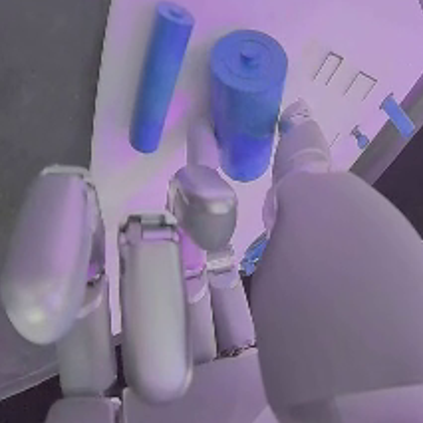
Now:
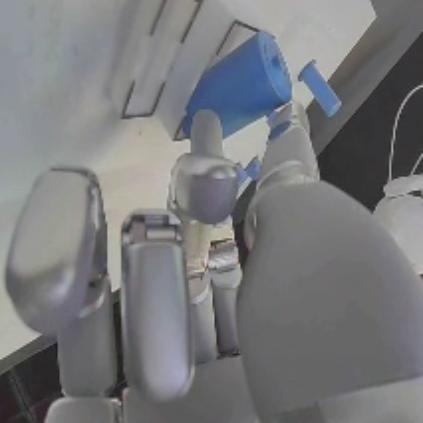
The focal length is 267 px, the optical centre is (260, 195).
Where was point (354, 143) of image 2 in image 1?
[415, 164]
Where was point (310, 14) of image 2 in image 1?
[394, 55]
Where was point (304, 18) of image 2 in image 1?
[390, 59]
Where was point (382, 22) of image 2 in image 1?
out of view
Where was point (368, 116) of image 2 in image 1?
out of view
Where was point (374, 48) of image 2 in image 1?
out of view
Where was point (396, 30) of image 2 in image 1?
out of view
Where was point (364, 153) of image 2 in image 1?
out of view
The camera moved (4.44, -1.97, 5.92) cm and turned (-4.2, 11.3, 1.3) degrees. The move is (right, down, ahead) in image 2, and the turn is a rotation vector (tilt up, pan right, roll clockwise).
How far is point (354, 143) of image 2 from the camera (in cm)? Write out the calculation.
Same point in image 1: (415, 164)
Lens distortion: too large to triangulate
Depth ≈ 75.4 cm
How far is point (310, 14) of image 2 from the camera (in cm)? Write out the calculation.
Same point in image 1: (394, 55)
Lens distortion: too large to triangulate
Depth ≈ 18.6 cm
